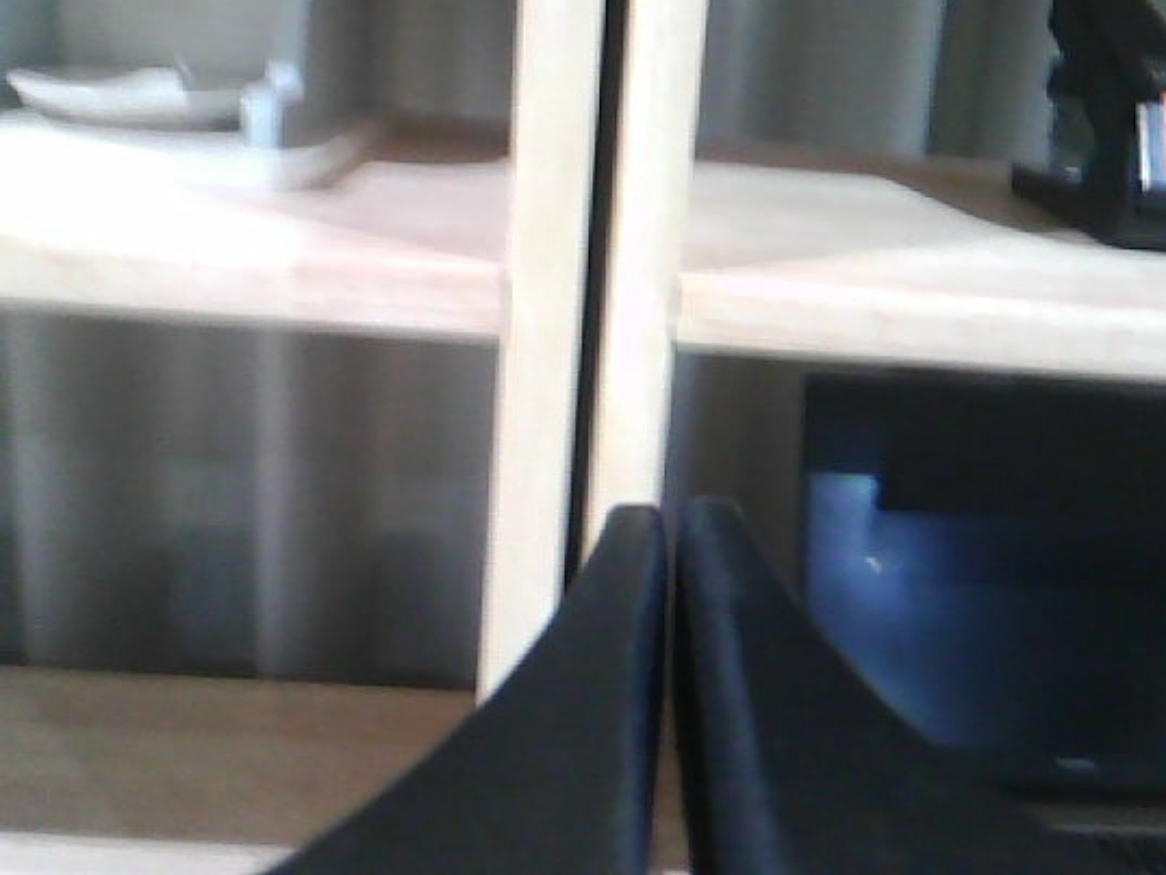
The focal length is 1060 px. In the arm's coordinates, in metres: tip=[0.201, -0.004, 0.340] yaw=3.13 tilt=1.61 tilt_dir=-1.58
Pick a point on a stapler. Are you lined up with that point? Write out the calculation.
Stapler: at (1145, 174)
Spot straight below the gripper: (667, 571)
Offset right in the picture ≈ 0.159 m
Offset up in the picture ≈ 0.233 m
Picture right, in the arm's axes = (cos(yaw), sin(yaw)) = (cos(3.13), sin(3.13)) = (-1.000, 0.012)
Picture up, in the arm's axes = (-sin(yaw), cos(yaw)) = (-0.012, -1.000)
Move = offset right · picture right + offset up · picture up = 0.159 · (-1.000, 0.012) + 0.233 · (-0.012, -1.000) = (-0.162, -0.231) m
New position = tip + move = (0.201, -0.004) + (-0.162, -0.231) = (0.039, -0.235) m
Length of the move = √((-0.162)² + (-0.231)²) = 0.282 m
Lined up (within 0.02 m)? 0.282 ≥ 0.02, so no
